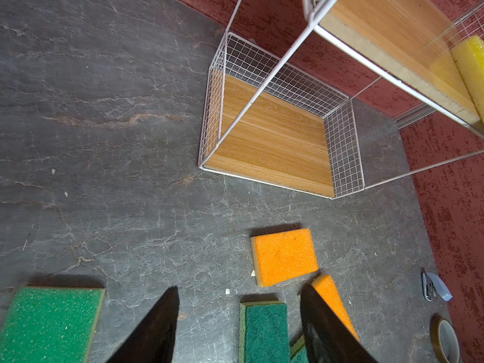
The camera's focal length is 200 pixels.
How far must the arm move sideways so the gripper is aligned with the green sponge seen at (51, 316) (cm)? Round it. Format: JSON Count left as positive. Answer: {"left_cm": 18}
